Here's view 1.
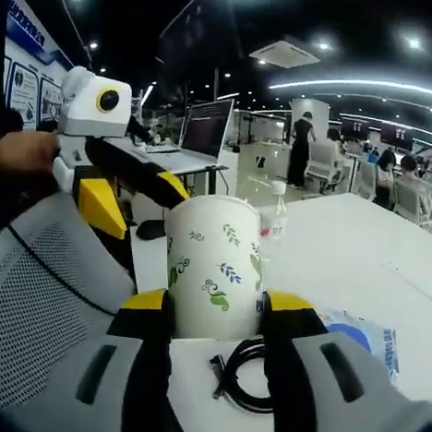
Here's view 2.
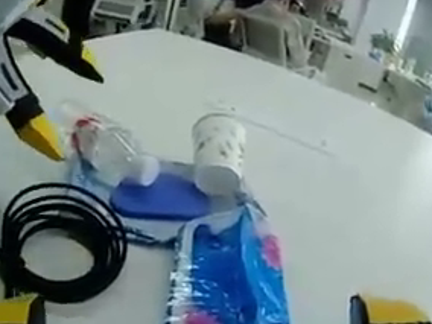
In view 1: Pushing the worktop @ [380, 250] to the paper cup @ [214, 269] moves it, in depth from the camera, closer
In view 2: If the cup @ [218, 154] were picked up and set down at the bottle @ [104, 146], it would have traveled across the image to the left.
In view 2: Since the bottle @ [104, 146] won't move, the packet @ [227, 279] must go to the left in the image to meet it.
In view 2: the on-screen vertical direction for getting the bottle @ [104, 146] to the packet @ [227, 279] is down
